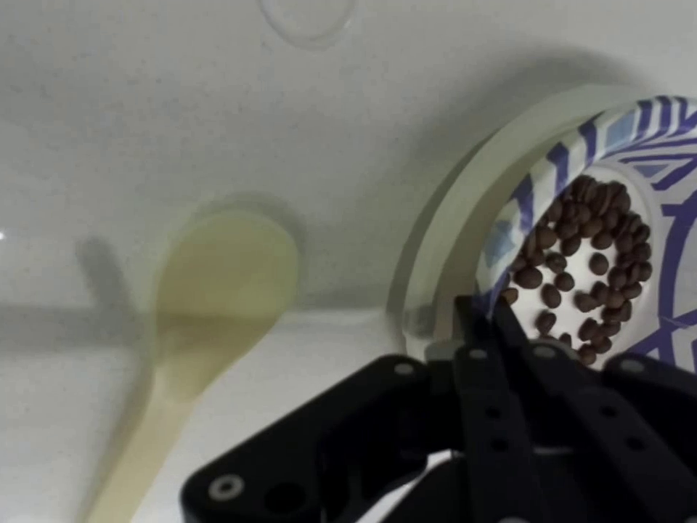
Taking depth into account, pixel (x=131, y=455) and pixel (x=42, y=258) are 6.5 centimeters apart.
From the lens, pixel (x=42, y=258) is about 13.7 centimeters away.
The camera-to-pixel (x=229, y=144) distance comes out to 14.6 centimeters.
